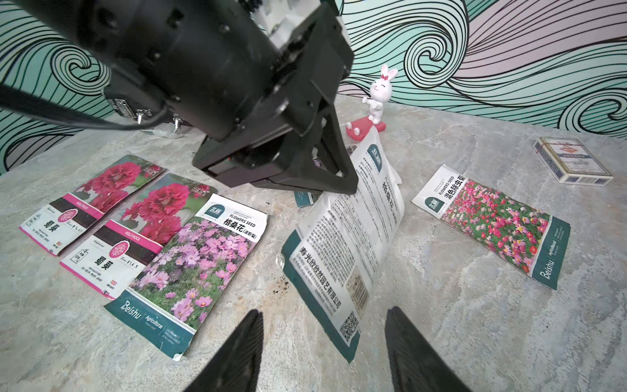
Operator: Which horizontal direction does the purple packet at pixel (x=200, y=265) take toward the seed packet at pixel (x=353, y=237) in this image, right or left?
Options: right | left
Robot: right
Operator: To reach the purple packet at pixel (x=200, y=265), which is stationary, would the seed packet at pixel (x=353, y=237) move closer to the camera or farther from the camera?
Options: farther | closer
Robot: farther
